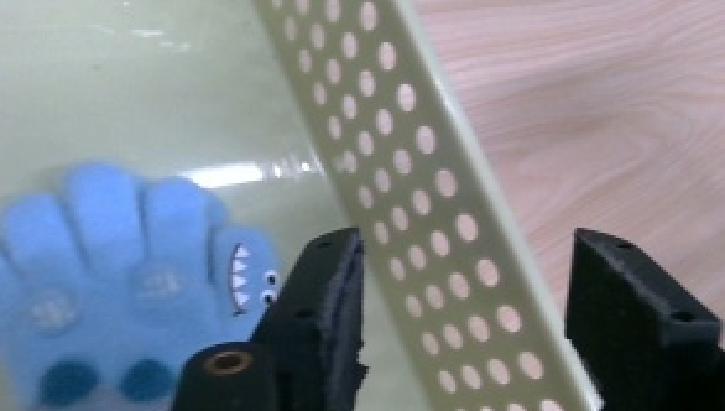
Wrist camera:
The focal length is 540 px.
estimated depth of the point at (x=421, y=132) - 16.9 cm
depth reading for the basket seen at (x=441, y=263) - 17.8 cm
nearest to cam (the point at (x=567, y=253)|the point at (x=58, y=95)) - the point at (x=58, y=95)
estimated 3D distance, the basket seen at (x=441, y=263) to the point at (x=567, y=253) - 11.6 cm
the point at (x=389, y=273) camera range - 20.6 cm
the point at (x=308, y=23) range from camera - 21.1 cm
